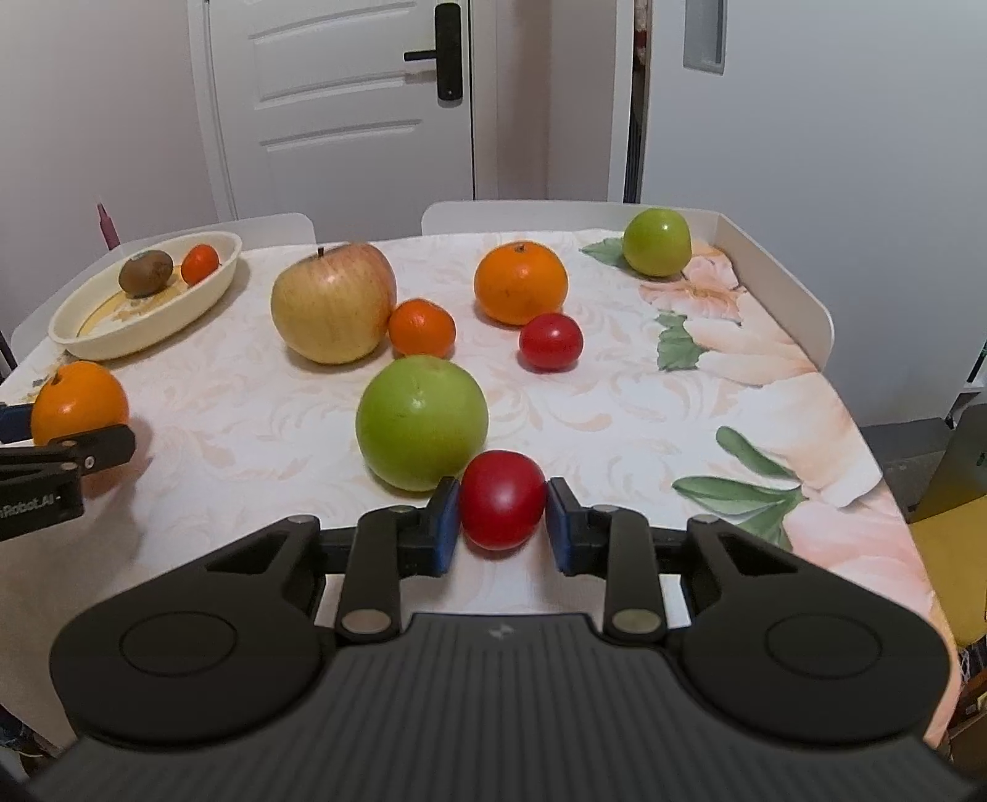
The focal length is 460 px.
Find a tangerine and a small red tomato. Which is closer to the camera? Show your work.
Tangerine: pixel (421, 328), depth ≈ 23.5 cm
Small red tomato: pixel (501, 498), depth ≈ 12.9 cm
Compare the depths: 12.9 < 23.5
Closer to the camera: small red tomato
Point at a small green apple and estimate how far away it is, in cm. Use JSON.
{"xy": [657, 241], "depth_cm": 31.2}
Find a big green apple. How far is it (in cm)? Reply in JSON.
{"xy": [421, 421], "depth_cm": 16.0}
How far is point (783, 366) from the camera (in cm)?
23.8
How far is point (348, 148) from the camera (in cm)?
109.6
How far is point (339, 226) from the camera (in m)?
1.239
